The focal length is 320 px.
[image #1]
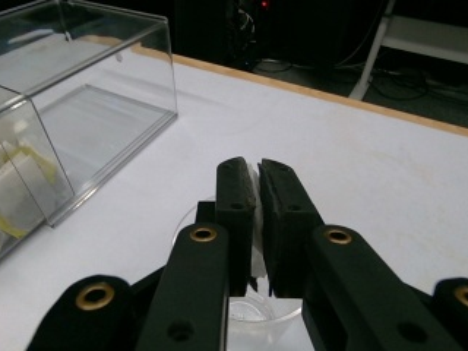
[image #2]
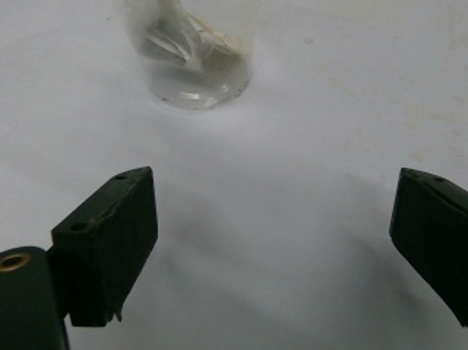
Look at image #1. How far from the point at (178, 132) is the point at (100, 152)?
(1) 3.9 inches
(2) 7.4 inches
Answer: 1
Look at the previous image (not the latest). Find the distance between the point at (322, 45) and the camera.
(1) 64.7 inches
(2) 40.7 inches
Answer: 1
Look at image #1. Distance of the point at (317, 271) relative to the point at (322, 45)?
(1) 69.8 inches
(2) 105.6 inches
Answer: 1
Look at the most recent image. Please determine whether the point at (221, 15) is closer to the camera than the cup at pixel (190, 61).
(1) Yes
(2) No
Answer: 2
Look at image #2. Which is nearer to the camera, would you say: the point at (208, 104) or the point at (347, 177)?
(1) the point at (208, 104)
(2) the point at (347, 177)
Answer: 2
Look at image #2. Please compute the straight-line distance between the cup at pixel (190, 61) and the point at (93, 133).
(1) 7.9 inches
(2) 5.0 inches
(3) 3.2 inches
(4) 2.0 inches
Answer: 4
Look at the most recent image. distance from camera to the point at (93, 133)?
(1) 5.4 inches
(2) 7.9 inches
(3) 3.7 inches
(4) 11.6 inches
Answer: 1
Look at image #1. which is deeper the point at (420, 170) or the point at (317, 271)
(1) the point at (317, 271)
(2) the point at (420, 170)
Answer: 2
